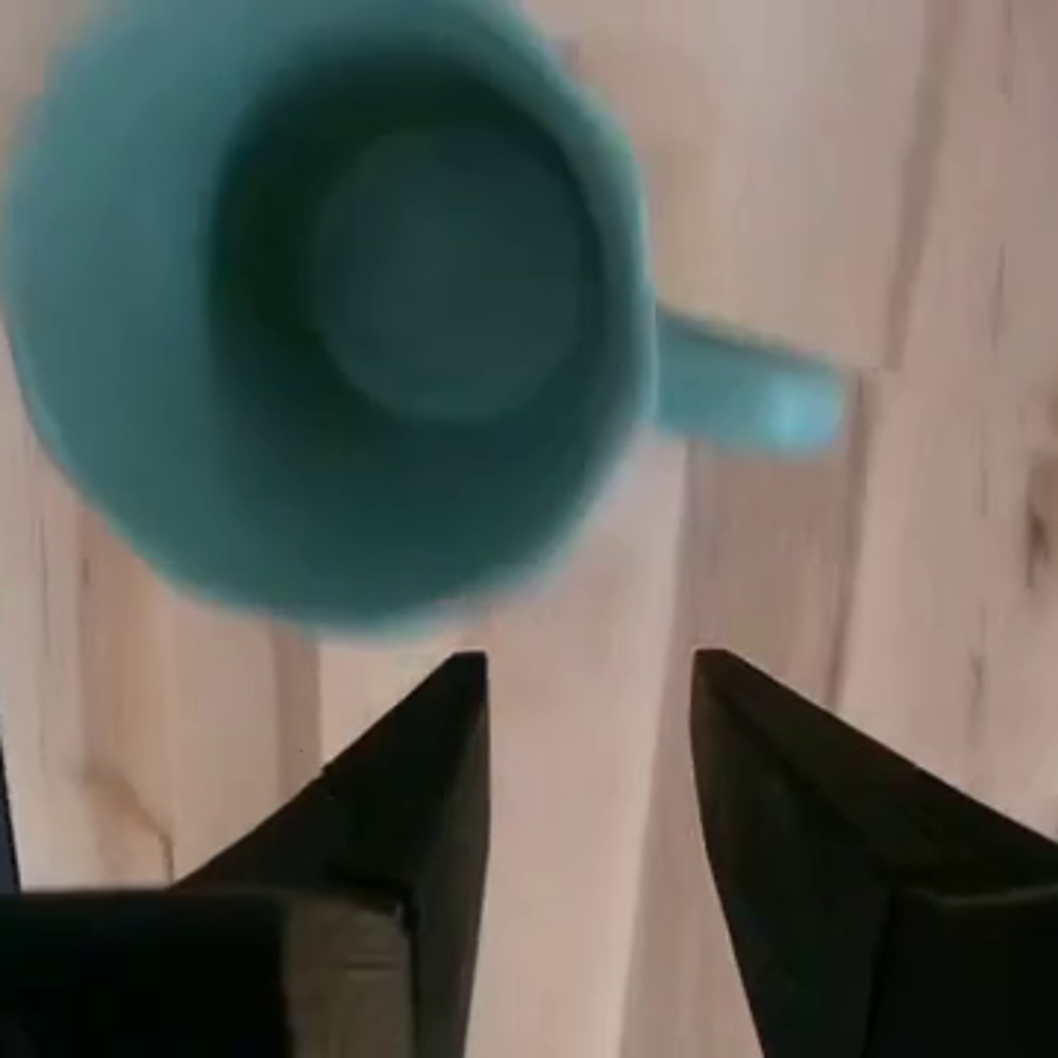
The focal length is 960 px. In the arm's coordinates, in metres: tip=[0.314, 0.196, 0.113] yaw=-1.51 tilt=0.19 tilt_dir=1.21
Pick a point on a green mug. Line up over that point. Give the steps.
Green mug: at (351, 351)
Going straight down, the gripper lands at: (642, 471)
Gap right in the picture ~ -0.066 m
Gap up in the picture ~ 0.027 m
Picture right, in the arm's axes = (cos(yaw), sin(yaw)) = (cos(-1.51), sin(-1.51)) = (0.061, -0.998)
Picture up, in the arm's axes = (-sin(yaw), cos(yaw)) = (0.998, 0.061)
Move = gap right * picture right + gap up * picture up = -0.066 * (0.061, -0.998) + 0.027 * (0.998, 0.061) = (0.023, 0.068) m
New position = tip + move = (0.314, 0.196) + (0.023, 0.068) = (0.337, 0.264) m
Length of the move = sqrt(0.023**2 + 0.068**2) = 0.072 m
Already lined up (within 0.02 m)? 0.072 >= 0.02, so no
